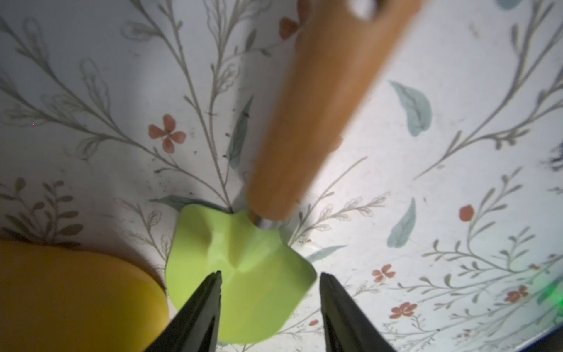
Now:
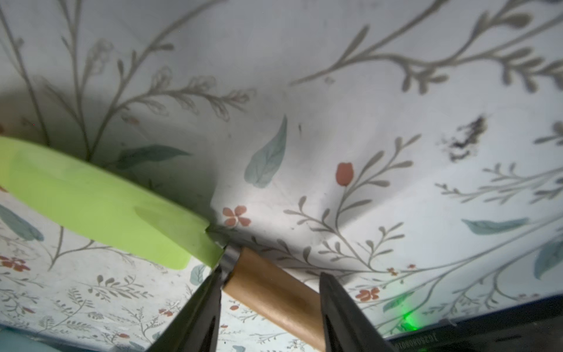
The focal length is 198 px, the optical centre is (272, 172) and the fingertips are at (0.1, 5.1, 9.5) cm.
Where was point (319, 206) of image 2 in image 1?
[451, 241]
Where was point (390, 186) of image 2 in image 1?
[508, 206]
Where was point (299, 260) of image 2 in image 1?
[442, 288]
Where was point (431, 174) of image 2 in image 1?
[541, 185]
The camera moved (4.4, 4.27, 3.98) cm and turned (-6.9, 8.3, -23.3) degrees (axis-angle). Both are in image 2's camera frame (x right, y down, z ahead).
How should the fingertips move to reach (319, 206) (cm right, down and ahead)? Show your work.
In image 1: (451, 241)
Lens distortion: small
With the camera's turn undone = (451, 241) rotated by (6.9, -8.3, 23.3) degrees = (368, 261)
Disparity in y = 261 - 206 = 55 px
Pixels from centre = 261 - 172 = 89 px
Depth = (focal length * move down - pixels from centre * move ahead) / disparity = (198 * 4.27 - 89 * 3.98) / 55 = (845.46 - 354.22) / 55 = 491.24 / 55 = 8.9 cm
Right of the camera = (x - centre x) * depth / focal length = (319 - 272) * 8.9 / 198 = 2.1 cm
Down from the camera = (y - centre y) * depth / focal length = (206 - 172) * 8.9 / 198 = 1.5 cm
Offset = (right, down, depth) - fingertips = (2.1, 1.5, 8.9) - (0.1, 5.1, 9.5) = (2.0, -3.6, -0.6) cm
Between the fingers? no
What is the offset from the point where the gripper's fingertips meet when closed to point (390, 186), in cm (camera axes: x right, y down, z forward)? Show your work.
In image 1: (508, 206)
Lens distortion: small
With the camera's turn undone = (508, 206) rotated by (6.9, -8.3, 23.3) degrees = (421, 250)
Disparity in y = 250 - 186 = 64 px
Pixels from centre = 250 - 172 = 78 px
Depth = (focal length * move down - pixels from centre * move ahead) / disparity = (198 * 4.27 - 78 * 3.98) / 64 = (845.46 - 310.44) / 64 = 535.02 / 64 = 8.4 cm
Right of the camera = (x - centre x) * depth / focal length = (390 - 272) * 8.4 / 198 = 5.0 cm
Down from the camera = (y - centre y) * depth / focal length = (186 - 172) * 8.4 / 198 = 0.6 cm
Offset = (right, down, depth) - fingertips = (5.0, 0.6, 8.4) - (0.1, 5.1, 9.5) = (4.9, -4.5, -1.1) cm
Between the fingers? no
